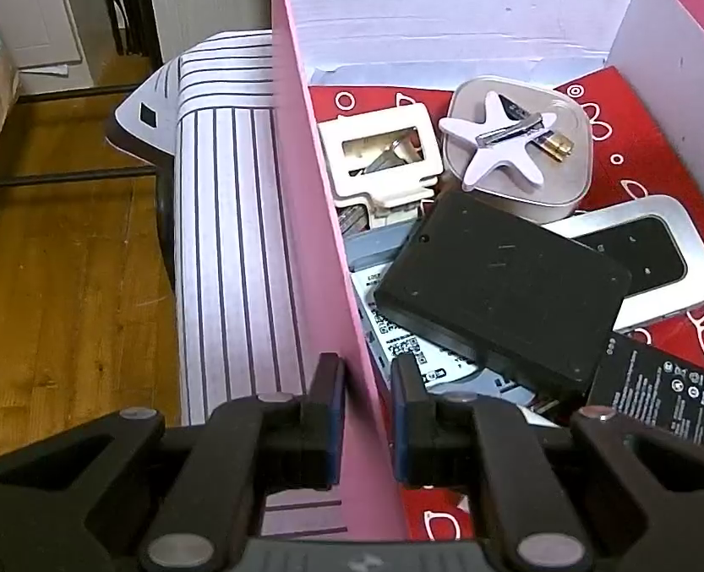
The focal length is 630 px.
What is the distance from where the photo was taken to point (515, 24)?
313 mm

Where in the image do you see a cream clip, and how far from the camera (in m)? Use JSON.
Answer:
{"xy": [383, 150], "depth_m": 0.281}

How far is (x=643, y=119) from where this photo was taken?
31.6 centimetres

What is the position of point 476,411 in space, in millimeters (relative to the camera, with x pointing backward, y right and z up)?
(-99, 20, -20)

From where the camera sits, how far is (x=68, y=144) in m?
1.172

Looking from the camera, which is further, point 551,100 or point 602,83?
point 602,83

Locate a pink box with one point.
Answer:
(302,171)

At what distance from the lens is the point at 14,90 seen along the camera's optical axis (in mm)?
996

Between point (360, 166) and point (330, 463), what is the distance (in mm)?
196

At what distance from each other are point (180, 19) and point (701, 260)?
103.8 centimetres

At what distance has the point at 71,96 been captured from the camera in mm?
1180

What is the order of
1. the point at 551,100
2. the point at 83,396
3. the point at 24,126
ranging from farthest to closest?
the point at 24,126 → the point at 83,396 → the point at 551,100

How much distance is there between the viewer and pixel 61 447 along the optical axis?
8.0cm

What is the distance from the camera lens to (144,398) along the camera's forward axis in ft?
3.053

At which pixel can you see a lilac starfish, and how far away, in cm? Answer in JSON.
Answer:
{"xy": [496, 157], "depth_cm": 27.2}

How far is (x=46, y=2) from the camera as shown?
1.038 m

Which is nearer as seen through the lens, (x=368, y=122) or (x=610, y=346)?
(x=610, y=346)

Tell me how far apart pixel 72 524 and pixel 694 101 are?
1.063ft

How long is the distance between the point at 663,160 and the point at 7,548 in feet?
1.089

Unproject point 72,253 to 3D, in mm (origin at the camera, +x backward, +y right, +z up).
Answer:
(-1054, -501, 49)

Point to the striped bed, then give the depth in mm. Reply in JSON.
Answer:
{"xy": [227, 275], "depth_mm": 281}
